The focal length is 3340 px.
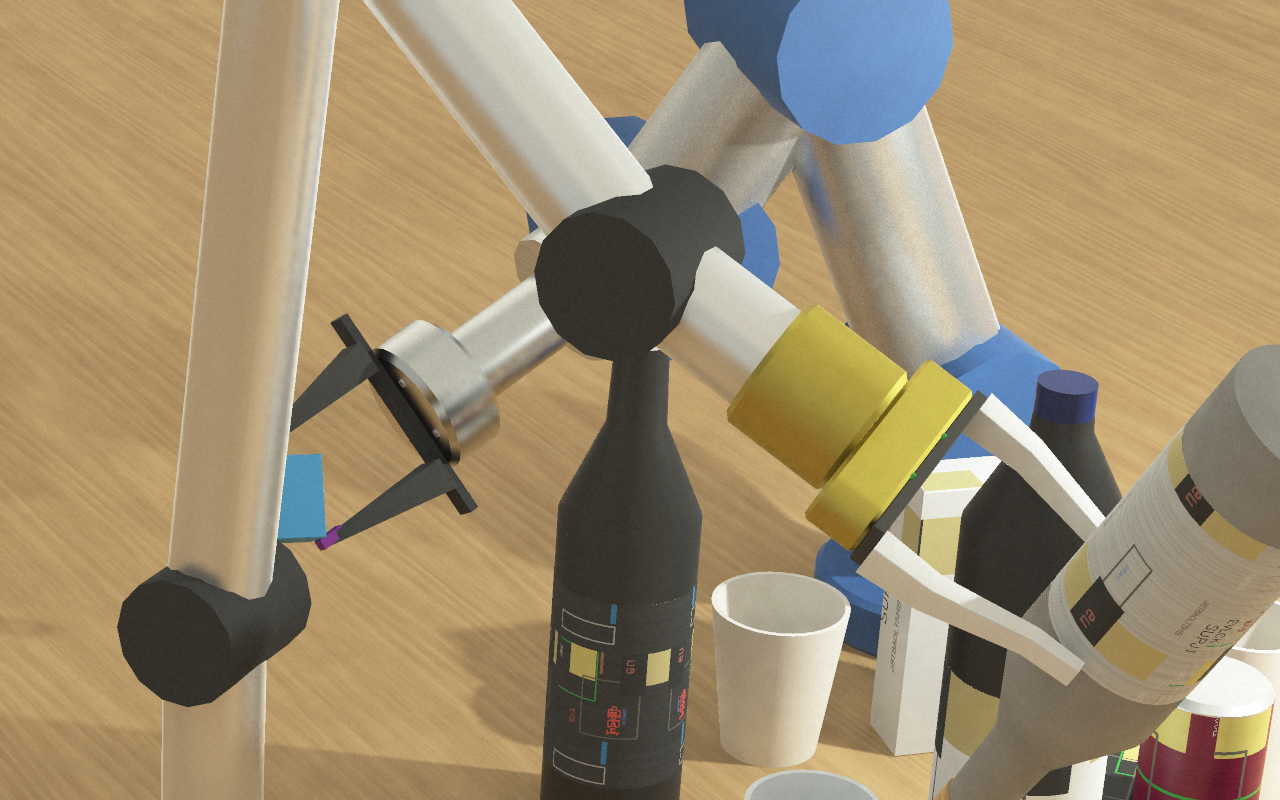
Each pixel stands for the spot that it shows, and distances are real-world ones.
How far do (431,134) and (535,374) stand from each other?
50.8 cm

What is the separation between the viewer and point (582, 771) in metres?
1.779

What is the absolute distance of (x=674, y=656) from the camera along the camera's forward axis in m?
1.760

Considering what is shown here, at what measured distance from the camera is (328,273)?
8.297 ft

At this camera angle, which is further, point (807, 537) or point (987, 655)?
point (807, 537)

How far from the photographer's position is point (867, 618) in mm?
2011

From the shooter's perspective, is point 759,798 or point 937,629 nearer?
point 759,798

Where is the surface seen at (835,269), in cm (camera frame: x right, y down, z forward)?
(11.3, -7.6, 193.7)

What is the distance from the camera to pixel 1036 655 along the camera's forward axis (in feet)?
4.638

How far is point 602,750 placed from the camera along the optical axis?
1.770 m

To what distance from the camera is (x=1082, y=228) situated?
272.7 cm

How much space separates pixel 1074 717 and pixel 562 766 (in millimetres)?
424

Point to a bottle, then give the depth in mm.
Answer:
(623,604), 1734 mm

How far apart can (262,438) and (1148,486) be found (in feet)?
1.474

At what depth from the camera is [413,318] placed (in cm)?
245.9

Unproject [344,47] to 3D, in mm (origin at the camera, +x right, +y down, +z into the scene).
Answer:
(-268, -320, 3032)

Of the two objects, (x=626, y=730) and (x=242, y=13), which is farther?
(x=626, y=730)

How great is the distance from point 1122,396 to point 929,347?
50.2cm
